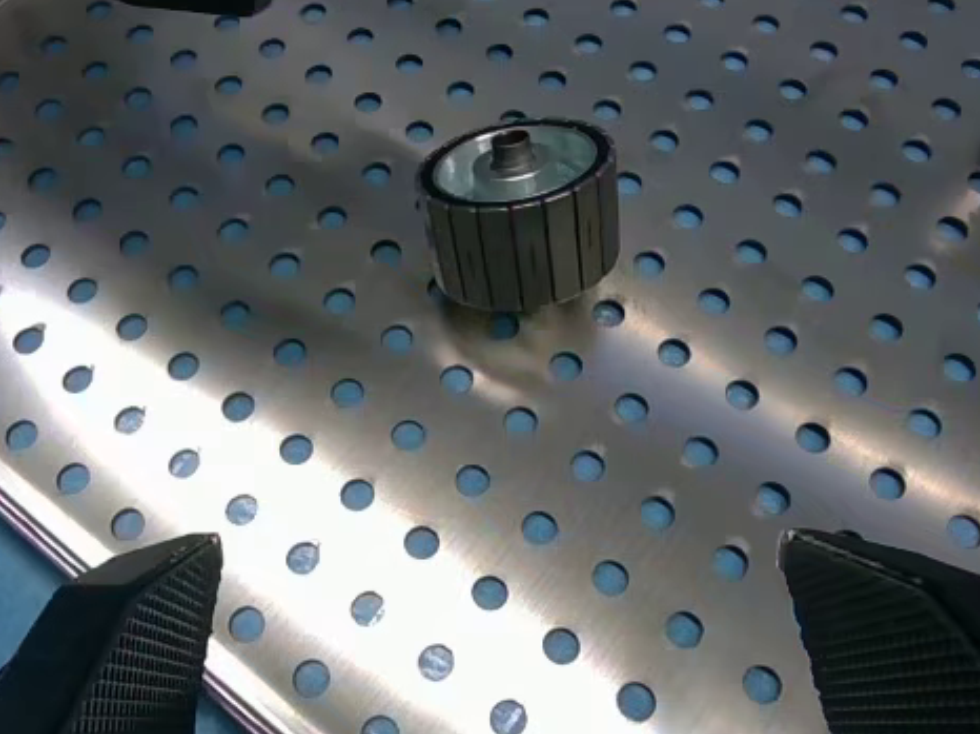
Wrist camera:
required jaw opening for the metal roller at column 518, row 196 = 40 mm.
